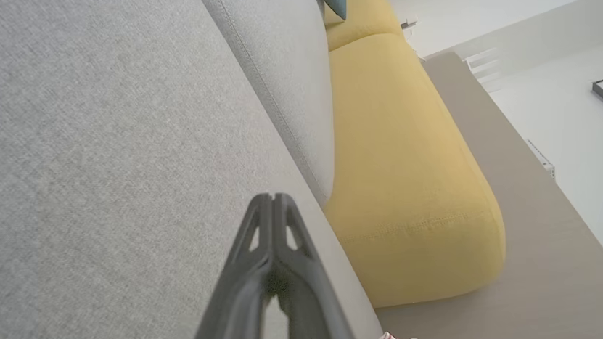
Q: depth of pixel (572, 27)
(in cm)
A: Estimated at 180.9 centimetres.
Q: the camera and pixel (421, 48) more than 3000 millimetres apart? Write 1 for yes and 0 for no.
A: 0
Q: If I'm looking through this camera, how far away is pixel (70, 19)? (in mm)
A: Estimated at 181 millimetres.
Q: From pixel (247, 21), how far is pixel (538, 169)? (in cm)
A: Around 101.5 centimetres.
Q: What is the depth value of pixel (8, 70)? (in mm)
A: The depth is 141 millimetres.
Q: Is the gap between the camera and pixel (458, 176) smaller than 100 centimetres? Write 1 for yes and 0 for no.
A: 1
